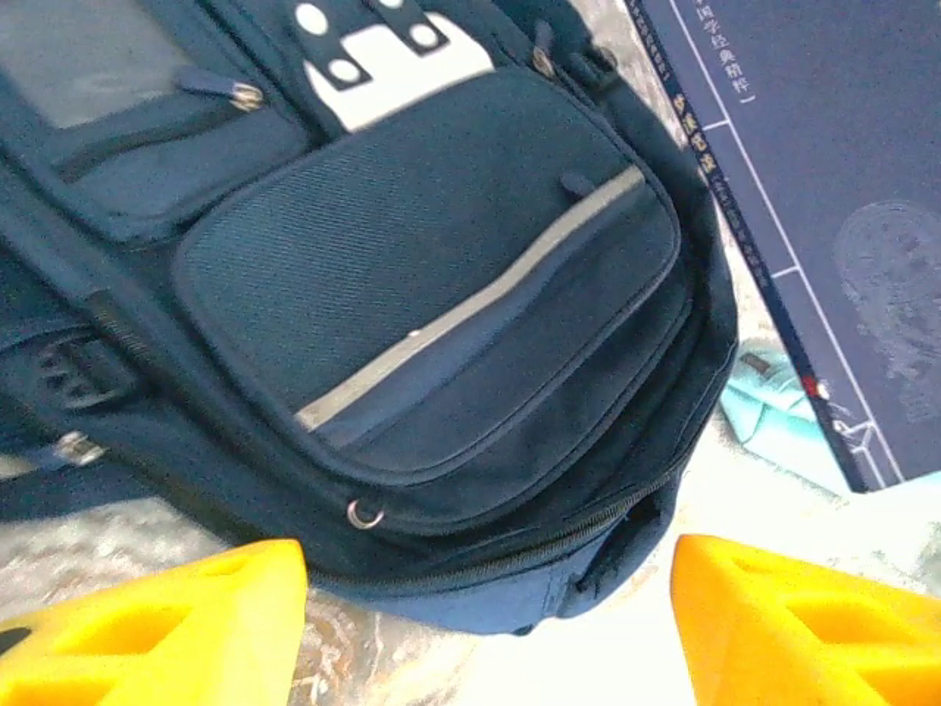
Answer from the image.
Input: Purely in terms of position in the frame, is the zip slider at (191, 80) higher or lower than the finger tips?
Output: The zip slider at (191, 80) is higher in the frame.
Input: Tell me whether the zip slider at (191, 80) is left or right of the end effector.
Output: With respect to the fingers, the zip slider at (191, 80) is located on the left.
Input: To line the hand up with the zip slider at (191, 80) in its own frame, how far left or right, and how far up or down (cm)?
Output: In the gripper's own frame, pointing the fingers straight at the zip slider at (191, 80) calls for a shift of 14.6 cm to the left and 7.2 cm up.
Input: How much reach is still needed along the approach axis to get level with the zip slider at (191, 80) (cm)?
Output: To be level with the zip slider at (191, 80), the gripper must still advance 24.4 cm.
